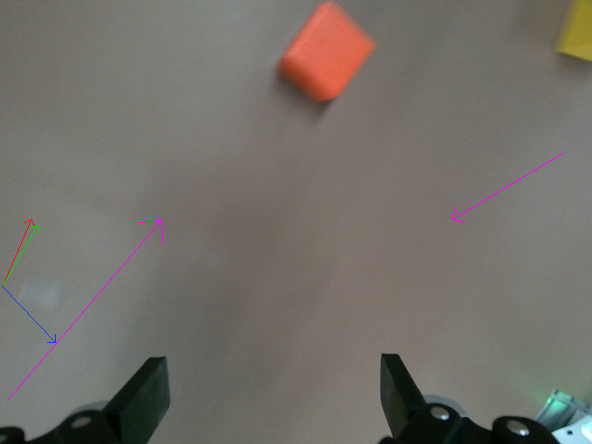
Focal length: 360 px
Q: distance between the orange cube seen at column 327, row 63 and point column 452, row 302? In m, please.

About 0.302 metres.

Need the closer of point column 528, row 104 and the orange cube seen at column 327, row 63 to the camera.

The orange cube seen at column 327, row 63.

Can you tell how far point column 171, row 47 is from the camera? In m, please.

About 0.284 metres.

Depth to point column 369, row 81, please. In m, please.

About 0.326 metres.

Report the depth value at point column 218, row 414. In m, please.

About 0.387 metres.

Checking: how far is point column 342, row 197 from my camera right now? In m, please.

About 0.351 metres.

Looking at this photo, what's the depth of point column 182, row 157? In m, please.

About 0.308 metres.

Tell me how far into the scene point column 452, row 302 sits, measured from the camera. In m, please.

About 0.417 metres.

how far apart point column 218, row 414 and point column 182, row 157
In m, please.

About 0.276 metres.

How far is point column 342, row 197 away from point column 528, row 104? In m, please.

About 0.220 metres.

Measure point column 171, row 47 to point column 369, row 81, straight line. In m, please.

About 0.172 metres.

